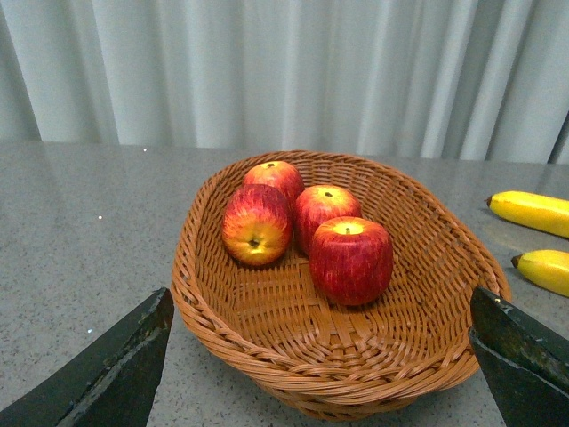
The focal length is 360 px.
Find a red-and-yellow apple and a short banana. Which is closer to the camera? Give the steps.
Red-and-yellow apple: pixel (350, 262), depth ≈ 26.0 cm
Short banana: pixel (536, 211), depth ≈ 42.5 cm
Comparison: 26.0 < 42.5
Answer: red-and-yellow apple
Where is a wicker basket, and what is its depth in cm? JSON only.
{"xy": [389, 342], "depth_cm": 25.9}
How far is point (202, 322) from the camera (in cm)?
20.1
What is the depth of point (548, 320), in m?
0.300
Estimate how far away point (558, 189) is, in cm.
55.9
